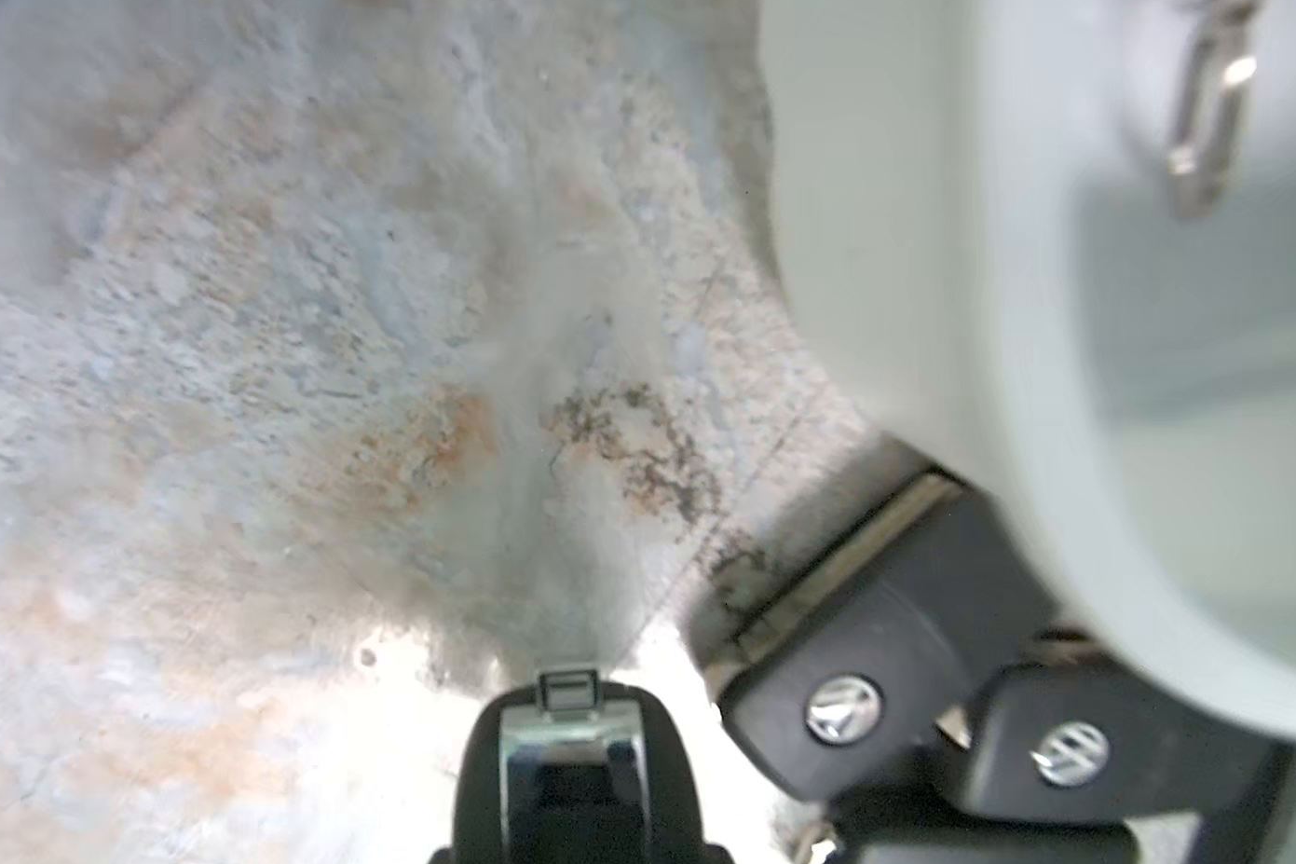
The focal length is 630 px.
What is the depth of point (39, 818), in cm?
12.1
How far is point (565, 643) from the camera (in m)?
0.117
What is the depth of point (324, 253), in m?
0.093
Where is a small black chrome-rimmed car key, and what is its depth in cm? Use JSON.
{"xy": [906, 618], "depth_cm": 10.3}
